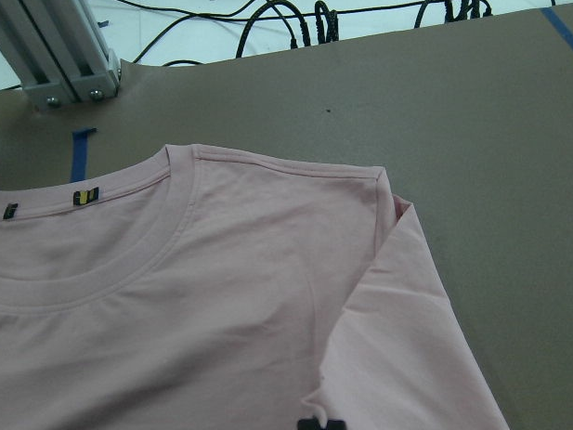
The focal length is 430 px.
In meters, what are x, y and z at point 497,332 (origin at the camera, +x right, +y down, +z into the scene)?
(0.114, 0.064, 0.233)

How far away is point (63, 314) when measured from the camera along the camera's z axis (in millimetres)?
247

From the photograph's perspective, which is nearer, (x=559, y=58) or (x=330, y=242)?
(x=330, y=242)

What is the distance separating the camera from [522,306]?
0.239 metres

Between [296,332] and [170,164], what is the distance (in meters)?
0.149

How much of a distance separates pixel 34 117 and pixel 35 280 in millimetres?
145

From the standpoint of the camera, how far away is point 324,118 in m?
0.322

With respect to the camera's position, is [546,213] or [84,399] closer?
[84,399]

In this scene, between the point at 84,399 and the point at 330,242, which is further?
the point at 330,242

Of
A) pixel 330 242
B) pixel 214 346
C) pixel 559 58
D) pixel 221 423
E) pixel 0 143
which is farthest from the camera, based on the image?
pixel 559 58

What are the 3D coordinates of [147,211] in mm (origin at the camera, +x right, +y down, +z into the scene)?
(-92, -2, 283)

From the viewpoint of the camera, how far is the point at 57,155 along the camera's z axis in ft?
1.025

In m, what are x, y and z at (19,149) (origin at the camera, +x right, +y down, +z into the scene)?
(-0.198, -0.048, 0.316)

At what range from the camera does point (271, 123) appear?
1.055 ft

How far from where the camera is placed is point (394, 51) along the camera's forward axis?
36.0cm

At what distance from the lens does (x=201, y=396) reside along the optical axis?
0.724ft

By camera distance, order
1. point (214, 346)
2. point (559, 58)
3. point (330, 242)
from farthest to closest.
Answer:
1. point (559, 58)
2. point (330, 242)
3. point (214, 346)

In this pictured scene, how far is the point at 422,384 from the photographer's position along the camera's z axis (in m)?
0.219

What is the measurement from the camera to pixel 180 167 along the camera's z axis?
11.85 inches

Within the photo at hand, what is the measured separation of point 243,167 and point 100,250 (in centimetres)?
10.7

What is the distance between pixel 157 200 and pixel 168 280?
0.198ft

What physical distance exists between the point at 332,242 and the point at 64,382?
0.545 ft

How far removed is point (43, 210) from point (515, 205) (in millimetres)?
309
